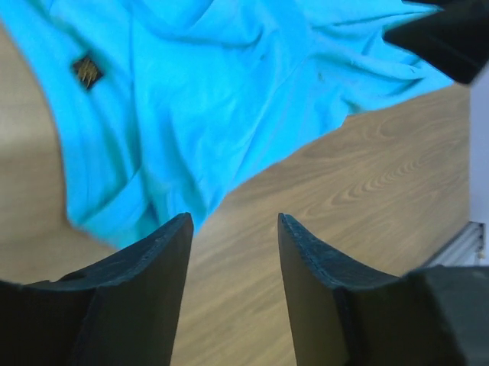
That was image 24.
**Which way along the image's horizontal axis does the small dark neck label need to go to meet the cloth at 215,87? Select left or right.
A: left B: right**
B

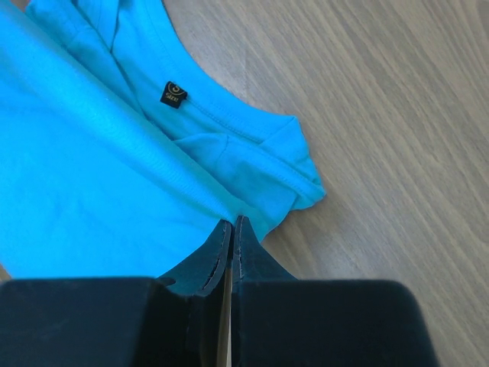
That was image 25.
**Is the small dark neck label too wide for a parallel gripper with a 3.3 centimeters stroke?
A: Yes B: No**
B

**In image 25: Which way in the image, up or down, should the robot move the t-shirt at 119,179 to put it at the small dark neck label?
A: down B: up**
B

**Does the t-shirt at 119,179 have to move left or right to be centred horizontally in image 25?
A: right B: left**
A

